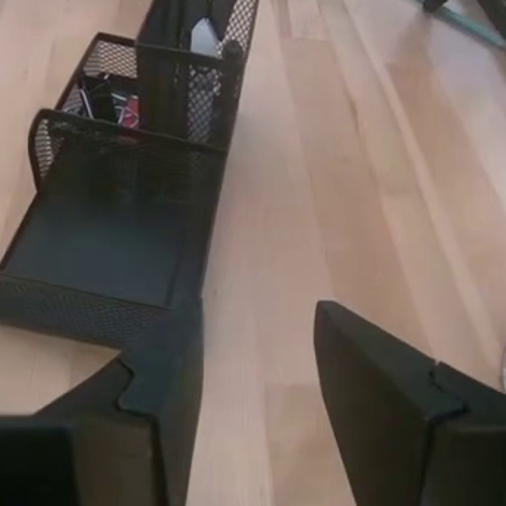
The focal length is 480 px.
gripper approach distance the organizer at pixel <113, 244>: 15.4 centimeters.
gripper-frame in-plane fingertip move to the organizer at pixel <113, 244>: Left: 6.7 centimeters / down: 3.1 centimeters.
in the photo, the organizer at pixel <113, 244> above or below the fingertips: Above.
